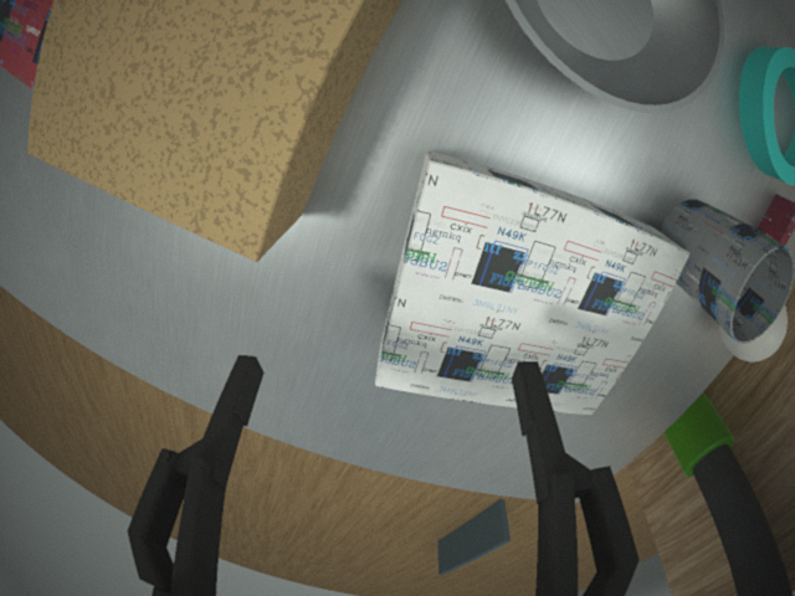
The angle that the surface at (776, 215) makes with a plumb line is 0°.
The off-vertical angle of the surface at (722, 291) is 0°.
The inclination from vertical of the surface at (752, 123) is 0°.
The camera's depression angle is 59°.
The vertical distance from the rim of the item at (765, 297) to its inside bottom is 8cm.
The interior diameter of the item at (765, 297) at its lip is 6cm.
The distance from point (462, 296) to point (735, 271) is 15cm.
